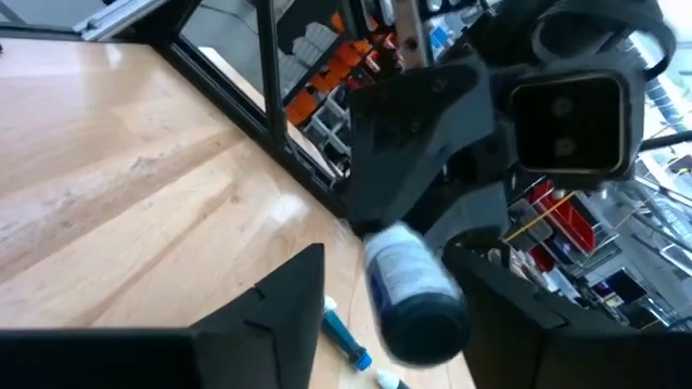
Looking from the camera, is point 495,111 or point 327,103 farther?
point 327,103

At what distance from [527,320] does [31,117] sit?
0.35 m

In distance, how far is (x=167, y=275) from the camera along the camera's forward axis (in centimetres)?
26.3

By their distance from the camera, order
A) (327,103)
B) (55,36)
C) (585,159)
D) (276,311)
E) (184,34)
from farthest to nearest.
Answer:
(327,103) > (184,34) > (55,36) > (585,159) > (276,311)

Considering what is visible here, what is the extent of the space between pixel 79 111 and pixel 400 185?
0.33 meters

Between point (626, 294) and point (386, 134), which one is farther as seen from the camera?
point (626, 294)

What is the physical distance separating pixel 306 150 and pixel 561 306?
573mm

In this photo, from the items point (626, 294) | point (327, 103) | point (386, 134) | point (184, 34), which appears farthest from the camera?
point (626, 294)

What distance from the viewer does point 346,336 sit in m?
0.34

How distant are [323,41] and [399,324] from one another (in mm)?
2550

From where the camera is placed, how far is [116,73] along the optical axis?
0.39 meters

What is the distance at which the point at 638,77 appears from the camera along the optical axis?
143 millimetres

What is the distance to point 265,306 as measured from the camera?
66 mm

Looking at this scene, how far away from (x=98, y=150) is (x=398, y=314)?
32.2 cm

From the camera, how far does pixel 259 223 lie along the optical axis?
0.39 m

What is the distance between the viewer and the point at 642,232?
4.50 meters

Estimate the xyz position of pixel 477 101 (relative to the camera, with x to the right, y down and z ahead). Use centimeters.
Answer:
(4.9, -3.5, 13.2)

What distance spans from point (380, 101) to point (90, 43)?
409 mm

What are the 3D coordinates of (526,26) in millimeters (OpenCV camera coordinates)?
(99, -92, 191)

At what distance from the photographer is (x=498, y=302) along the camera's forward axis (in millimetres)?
72

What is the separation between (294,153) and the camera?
537mm

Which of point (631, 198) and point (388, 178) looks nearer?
point (388, 178)

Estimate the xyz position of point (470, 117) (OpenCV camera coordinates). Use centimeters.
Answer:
(4.7, -2.9, 13.2)
